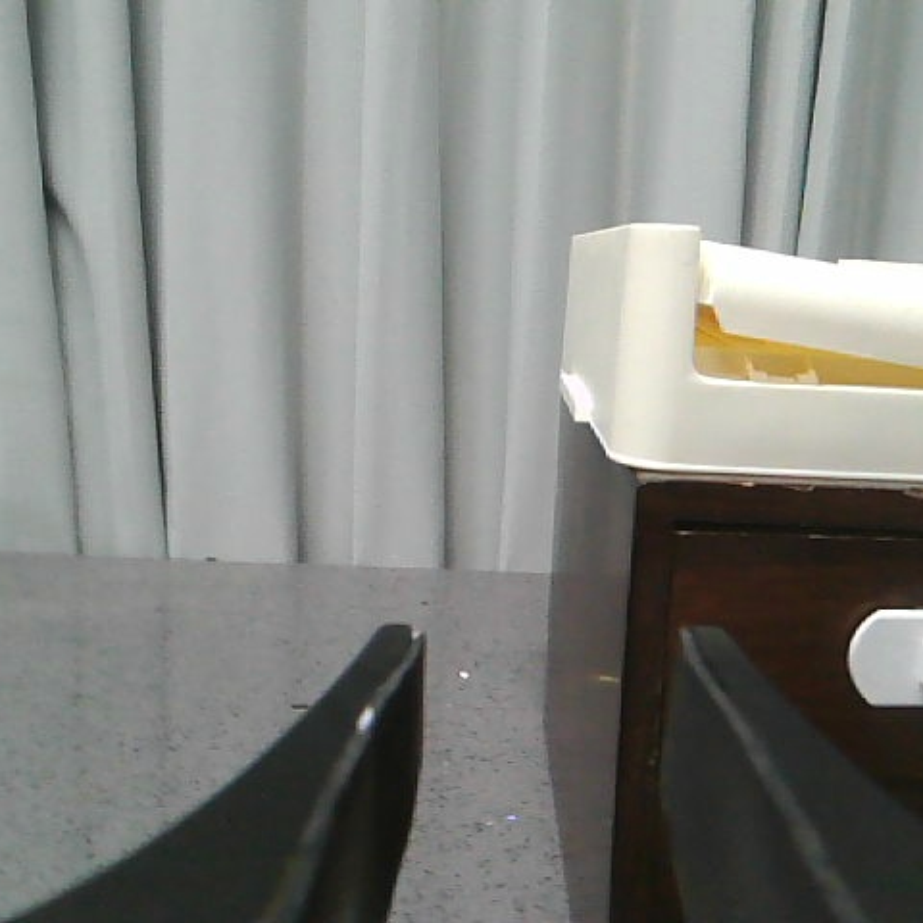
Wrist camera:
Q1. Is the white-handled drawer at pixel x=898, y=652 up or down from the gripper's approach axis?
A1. down

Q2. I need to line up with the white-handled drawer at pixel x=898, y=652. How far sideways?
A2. 10.6 centimetres right

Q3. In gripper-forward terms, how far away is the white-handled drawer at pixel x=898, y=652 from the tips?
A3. 14.5 centimetres

